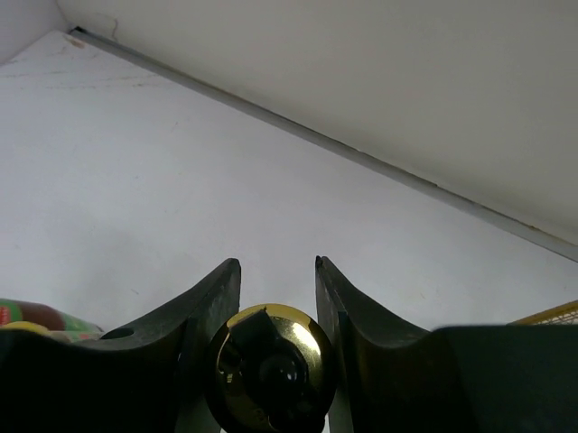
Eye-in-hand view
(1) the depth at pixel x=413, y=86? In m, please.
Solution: I'd estimate 0.367 metres.
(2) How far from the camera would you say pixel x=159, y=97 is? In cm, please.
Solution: About 50.2 centimetres.
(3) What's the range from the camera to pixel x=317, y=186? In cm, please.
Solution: Estimated at 44.2 centimetres.
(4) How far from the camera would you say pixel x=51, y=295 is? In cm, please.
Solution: Maybe 37.0 centimetres.
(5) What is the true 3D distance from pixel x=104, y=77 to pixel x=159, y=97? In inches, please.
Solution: Roughly 3.8 inches in a straight line.
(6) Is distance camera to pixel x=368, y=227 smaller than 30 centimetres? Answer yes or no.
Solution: No
